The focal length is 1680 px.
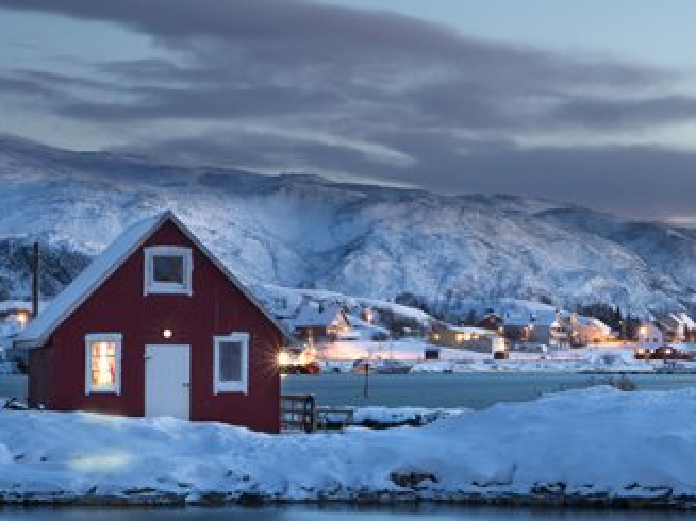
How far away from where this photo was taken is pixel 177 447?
39609mm

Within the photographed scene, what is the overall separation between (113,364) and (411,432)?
1012 cm

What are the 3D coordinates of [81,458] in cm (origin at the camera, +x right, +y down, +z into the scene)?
(-591, 442, 3833)

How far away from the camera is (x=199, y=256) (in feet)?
157

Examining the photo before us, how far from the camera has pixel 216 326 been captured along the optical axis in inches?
1875

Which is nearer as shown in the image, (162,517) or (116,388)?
(162,517)

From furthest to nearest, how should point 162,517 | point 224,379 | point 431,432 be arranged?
point 224,379 > point 431,432 > point 162,517

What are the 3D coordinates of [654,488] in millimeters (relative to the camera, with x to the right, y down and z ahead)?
(6493, 4845, 35306)

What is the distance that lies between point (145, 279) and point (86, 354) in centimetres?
259

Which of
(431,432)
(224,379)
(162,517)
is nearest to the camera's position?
(162,517)

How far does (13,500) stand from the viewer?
3659cm

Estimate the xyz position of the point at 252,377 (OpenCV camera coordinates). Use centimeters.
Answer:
(-267, 329, 4778)

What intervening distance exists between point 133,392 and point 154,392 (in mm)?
570

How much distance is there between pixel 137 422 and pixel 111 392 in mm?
5394

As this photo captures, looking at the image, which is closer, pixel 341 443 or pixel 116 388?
pixel 341 443

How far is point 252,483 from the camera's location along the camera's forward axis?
36.9 meters

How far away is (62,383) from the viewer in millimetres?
46611

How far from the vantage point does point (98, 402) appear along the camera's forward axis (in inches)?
1835

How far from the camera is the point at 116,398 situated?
46595mm

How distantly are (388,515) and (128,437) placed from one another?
8260 mm

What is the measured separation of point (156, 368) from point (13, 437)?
785cm

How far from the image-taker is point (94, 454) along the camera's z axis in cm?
3859

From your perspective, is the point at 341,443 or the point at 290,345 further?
the point at 290,345
